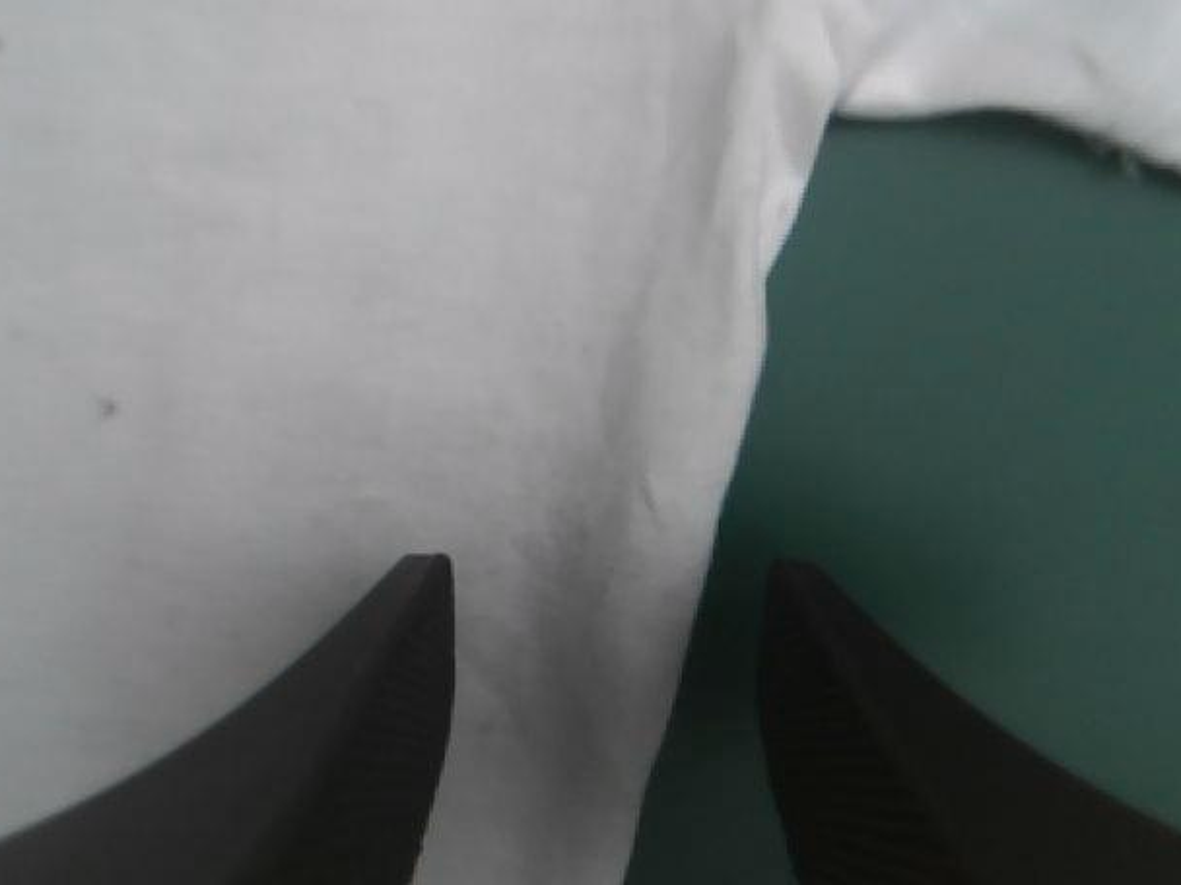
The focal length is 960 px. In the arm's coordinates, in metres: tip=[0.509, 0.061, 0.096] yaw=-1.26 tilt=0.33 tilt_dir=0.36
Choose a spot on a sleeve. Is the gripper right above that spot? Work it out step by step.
Sleeve: pixel (1092, 41)
Where the gripper would land: (606, 595)
Error right in the image ≈ 0.066 m
Error up in the image ≈ 0.081 m
Image right, in the arm's axes = (cos(yaw), sin(yaw)) = (cos(-1.26), sin(-1.26)) = (0.306, -0.952)
Image up, in the arm's axes = (-sin(yaw), cos(yaw)) = (0.952, 0.306)
Move = error right * image right + error up * image up = 0.066 * (0.306, -0.952) + 0.081 * (0.952, 0.306) = (0.097, -0.038) m
New position = tip + move = (0.509, 0.061) + (0.097, -0.038) = (0.606, 0.023) m
Distance to move = sqrt(0.097^2 + (-0.038)^2) = 0.104 m
Lined up (within 0.02 m)? 0.104 >= 0.02, so no
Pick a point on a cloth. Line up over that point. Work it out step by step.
Cloth: pixel (375, 253)
Where the gripper would land: (606, 595)
Error right in the image ≈ -0.035 m
Error up in the image ≈ 0.048 m
Image right, in the arm's axes = (cos(yaw), sin(yaw)) = (cos(-1.26), sin(-1.26)) = (0.306, -0.952)
Image up, in the arm's axes = (-sin(yaw), cos(yaw)) = (0.952, 0.306)
Move = error right * image right + error up * image up = -0.035 * (0.306, -0.952) + 0.048 * (0.952, 0.306) = (0.035, 0.048) m
New position = tip + move = (0.509, 0.061) + (0.035, 0.048) = (0.544, 0.109) m
Distance to move = sqrt(0.035^2 + 0.048^2) = 0.059 m
Lined up already (within 0.02 m)? 0.059 >= 0.02, so no
